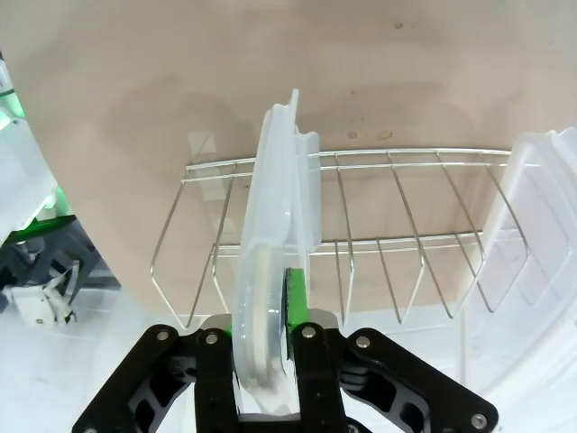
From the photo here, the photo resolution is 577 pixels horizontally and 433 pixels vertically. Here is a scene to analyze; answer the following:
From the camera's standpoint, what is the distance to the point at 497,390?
0.516 ft

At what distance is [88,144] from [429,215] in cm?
29.0

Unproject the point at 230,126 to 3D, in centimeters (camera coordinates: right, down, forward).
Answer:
(-4.0, -6.6, 21.8)

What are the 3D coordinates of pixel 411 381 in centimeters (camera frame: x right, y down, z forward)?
(3.6, 4.6, 8.3)

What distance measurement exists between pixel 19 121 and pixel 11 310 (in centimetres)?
222.0

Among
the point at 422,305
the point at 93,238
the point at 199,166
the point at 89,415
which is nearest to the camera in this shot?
the point at 89,415

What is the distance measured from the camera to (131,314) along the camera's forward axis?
157.0cm

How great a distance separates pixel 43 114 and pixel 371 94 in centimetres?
25.4

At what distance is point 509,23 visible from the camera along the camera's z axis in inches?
5.92

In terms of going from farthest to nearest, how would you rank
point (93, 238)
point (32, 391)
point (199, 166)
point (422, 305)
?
point (32, 391) → point (422, 305) → point (93, 238) → point (199, 166)

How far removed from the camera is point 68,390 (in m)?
1.269

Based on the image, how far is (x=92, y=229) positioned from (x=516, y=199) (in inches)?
15.80

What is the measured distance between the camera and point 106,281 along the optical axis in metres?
1.796

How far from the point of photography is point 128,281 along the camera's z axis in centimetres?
35.0

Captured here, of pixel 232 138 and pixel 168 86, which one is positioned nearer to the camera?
pixel 168 86

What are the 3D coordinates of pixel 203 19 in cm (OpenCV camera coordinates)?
(-5.1, -12.2, 16.7)

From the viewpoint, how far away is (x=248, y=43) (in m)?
0.179

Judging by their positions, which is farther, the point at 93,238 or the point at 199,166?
the point at 93,238

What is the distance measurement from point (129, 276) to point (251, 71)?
0.882ft

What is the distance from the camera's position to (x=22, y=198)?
0.341m

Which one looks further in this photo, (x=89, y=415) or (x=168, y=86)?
(x=168, y=86)

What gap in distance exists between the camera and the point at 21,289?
1317mm

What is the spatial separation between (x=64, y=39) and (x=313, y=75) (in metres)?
0.179
